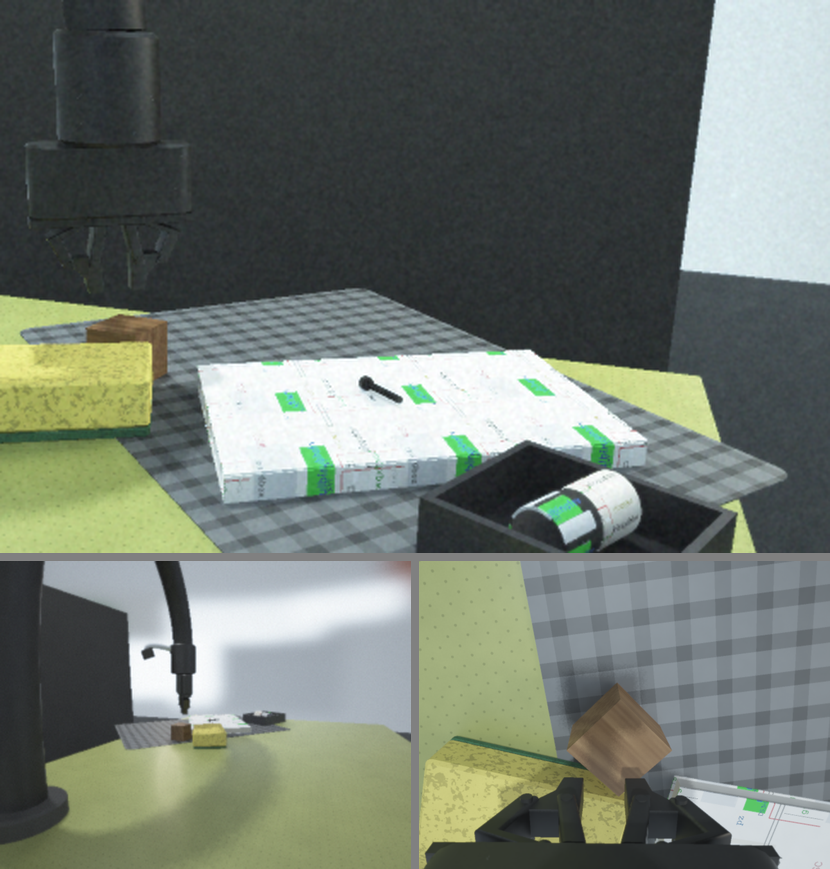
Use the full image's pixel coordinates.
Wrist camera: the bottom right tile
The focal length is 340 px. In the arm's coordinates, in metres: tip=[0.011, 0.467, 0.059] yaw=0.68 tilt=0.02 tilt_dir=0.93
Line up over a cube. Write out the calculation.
Cube: pixel (617, 740)
Going straight down, the gripper lands at: (603, 762)
Offset right in the image ~ 0.007 m
Offset up in the image ~ 0.012 m
Image right, in the arm's axes = (cos(yaw), sin(yaw)) = (cos(0.68), sin(0.68)) = (0.778, 0.629)
Image up, in the arm's axes = (-sin(yaw), cos(yaw)) = (-0.629, 0.778)
Move = offset right * image right + offset up * image up = 0.007 * (0.778, 0.629) + 0.012 * (-0.629, 0.778) = (-0.002, 0.014) m
Goal = tip + move = (0.011, 0.467) + (-0.002, 0.014) = (0.009, 0.481) m
Distance to move = sqrt((-0.002)**2 + 0.014**2) = 0.014 m
Lined up before moving (within 0.02 m)? 0.014 < 0.02, so yes
